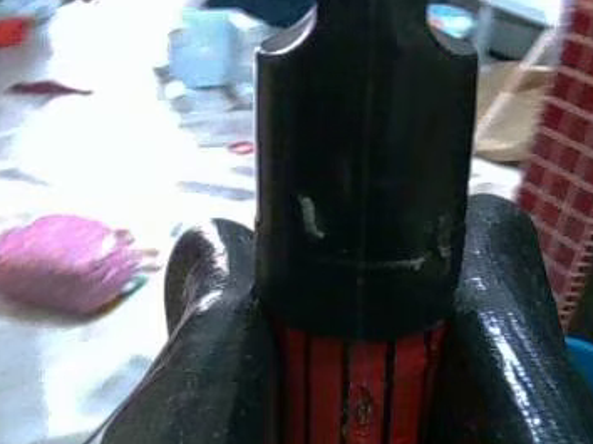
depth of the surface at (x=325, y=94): 6.3 centimeters
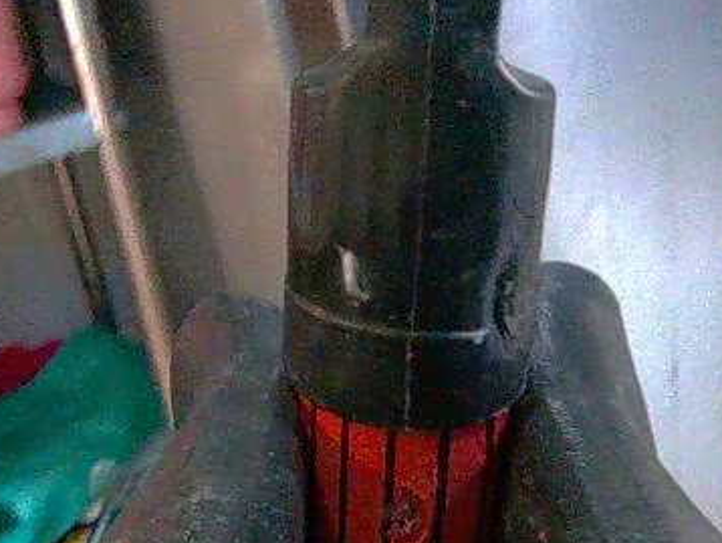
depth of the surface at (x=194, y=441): 6.8 centimeters
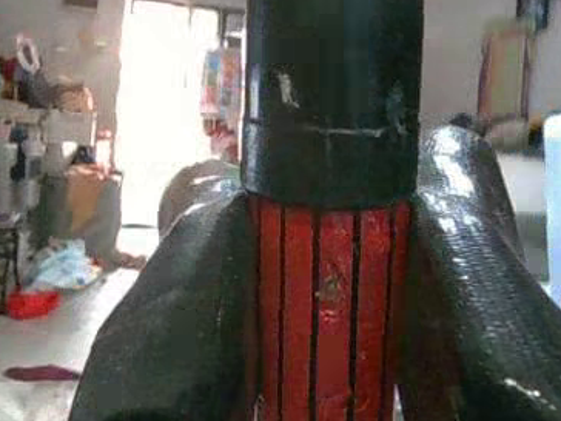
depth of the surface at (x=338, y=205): 7.4 centimeters
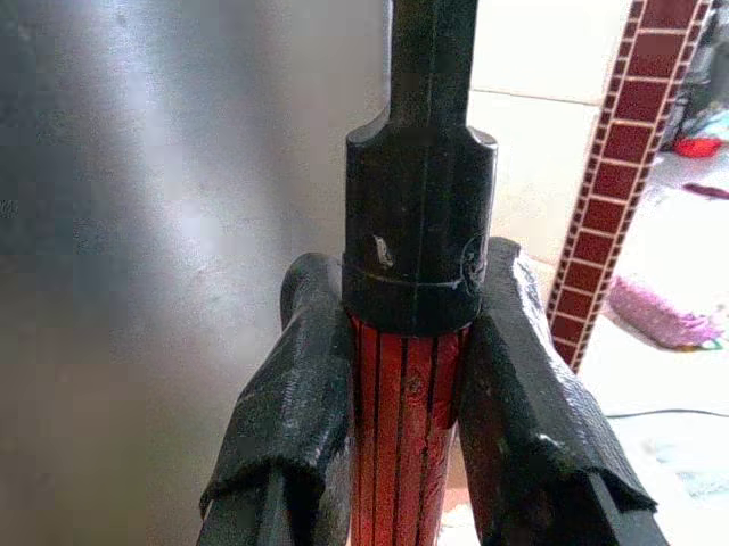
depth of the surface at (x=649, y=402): 111.4 centimeters
